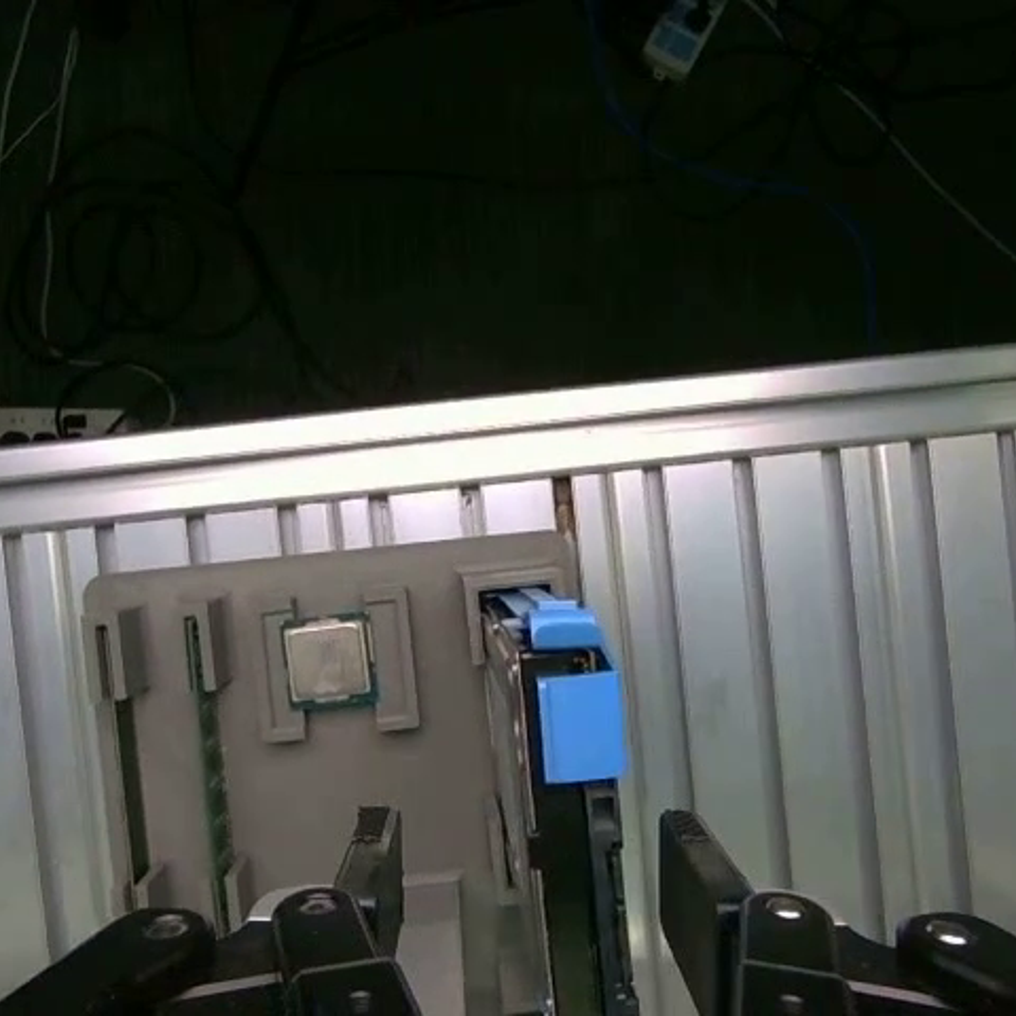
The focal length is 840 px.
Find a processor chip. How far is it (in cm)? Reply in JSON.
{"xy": [327, 646], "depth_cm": 34.4}
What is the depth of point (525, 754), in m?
0.21
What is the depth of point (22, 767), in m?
0.36
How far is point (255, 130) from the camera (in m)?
1.19
